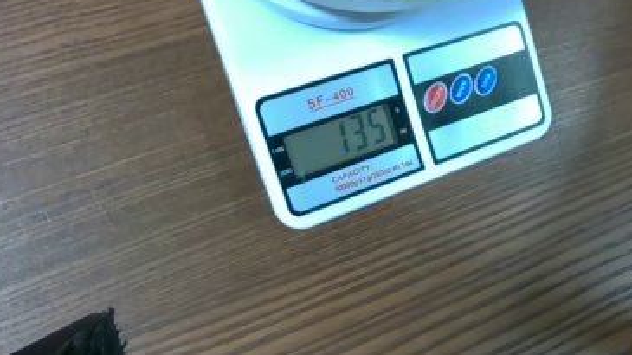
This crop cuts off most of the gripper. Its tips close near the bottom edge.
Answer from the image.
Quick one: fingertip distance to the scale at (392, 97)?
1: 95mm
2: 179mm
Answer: 2
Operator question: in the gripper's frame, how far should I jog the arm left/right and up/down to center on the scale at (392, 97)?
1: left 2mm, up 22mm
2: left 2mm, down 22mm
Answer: 2
